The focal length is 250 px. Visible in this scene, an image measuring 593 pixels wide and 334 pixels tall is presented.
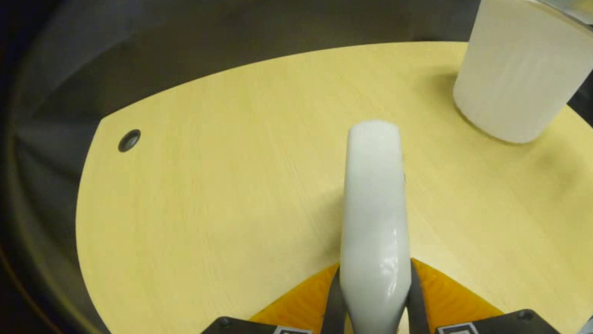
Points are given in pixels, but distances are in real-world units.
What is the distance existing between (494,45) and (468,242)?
285mm

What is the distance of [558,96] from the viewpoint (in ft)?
0.522

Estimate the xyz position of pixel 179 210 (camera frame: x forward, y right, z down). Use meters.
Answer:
(0.274, -0.150, 0.060)

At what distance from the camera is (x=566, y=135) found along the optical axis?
25.5 cm

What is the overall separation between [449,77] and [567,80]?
282mm

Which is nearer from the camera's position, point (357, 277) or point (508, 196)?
point (357, 277)

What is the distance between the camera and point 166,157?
1.088ft

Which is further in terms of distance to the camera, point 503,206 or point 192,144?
point 192,144

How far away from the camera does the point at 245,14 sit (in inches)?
14.07

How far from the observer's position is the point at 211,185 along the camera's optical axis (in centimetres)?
29.3

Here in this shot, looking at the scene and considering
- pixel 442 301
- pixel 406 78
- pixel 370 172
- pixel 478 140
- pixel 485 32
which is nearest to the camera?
pixel 442 301

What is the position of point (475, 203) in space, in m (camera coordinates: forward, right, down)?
(0.228, 0.210, 0.054)

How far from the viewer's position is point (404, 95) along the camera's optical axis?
0.366 meters

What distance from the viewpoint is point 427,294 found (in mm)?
91

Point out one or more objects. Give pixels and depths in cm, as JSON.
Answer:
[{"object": "wooden desktop", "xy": [228, 183], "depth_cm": 29.1}, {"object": "white garbage bin", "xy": [523, 71], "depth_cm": 17.4}]

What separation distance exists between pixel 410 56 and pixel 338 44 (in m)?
0.176

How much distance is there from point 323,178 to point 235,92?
25.6 cm

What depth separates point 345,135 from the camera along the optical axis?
1.052 ft
